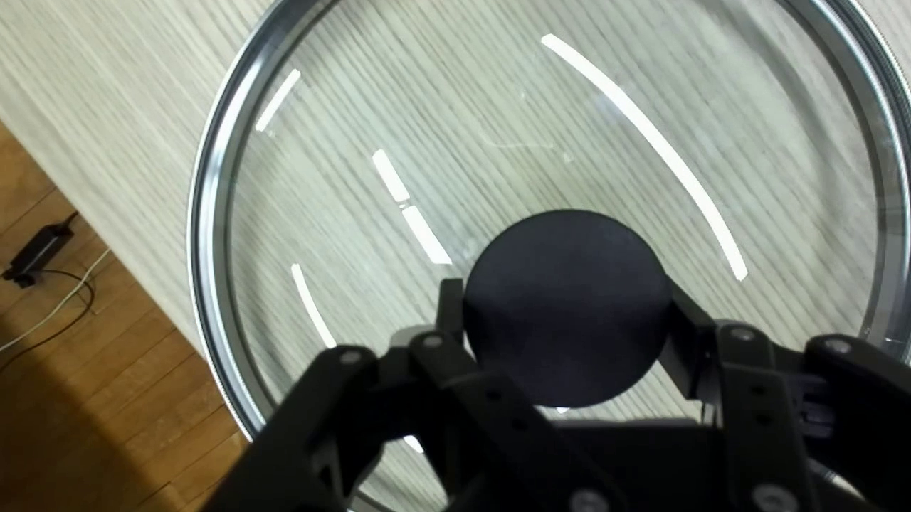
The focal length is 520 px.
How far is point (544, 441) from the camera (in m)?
0.081
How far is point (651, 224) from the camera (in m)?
0.219
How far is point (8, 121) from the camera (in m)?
0.229
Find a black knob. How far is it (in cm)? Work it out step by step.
Position in the image: (562, 284)
Endpoints: (488, 246), (650, 367)
Size in the image = sqrt((650 - 488)^2 + (367 - 246)^2) = 202 px
Actual size: about 5.7 cm
Distance = focal length * actual size / size in the image = 520 * 5.7 / 202 = 14.7 cm
